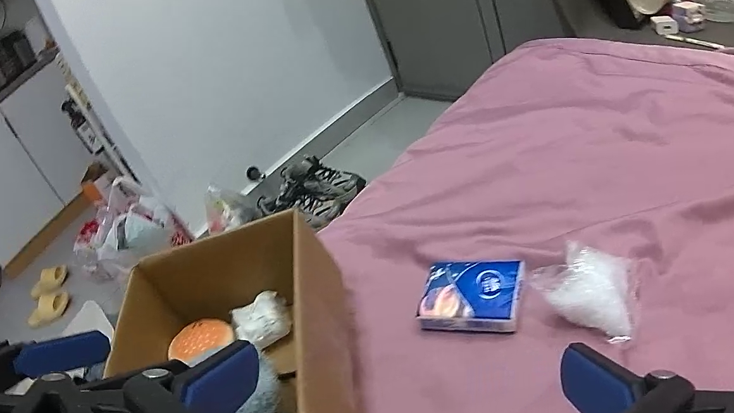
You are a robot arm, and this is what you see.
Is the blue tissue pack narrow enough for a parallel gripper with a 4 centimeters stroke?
No
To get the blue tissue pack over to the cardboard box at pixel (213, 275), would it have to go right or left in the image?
left
